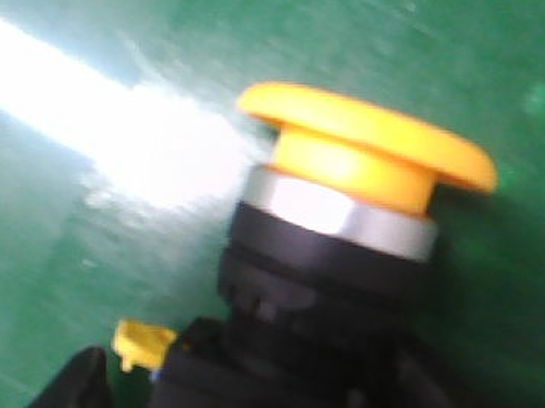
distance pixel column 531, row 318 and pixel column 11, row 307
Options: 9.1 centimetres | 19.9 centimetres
9.1 centimetres
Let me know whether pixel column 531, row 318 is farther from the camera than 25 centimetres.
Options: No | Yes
No
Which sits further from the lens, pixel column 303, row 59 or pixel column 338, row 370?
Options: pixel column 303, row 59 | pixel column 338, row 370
pixel column 303, row 59
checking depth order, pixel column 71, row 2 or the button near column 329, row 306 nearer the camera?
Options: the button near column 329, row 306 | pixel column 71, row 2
the button near column 329, row 306
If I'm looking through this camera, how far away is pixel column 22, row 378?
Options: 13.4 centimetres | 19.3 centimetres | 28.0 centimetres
13.4 centimetres
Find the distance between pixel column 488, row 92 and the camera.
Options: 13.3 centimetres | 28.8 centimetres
13.3 centimetres
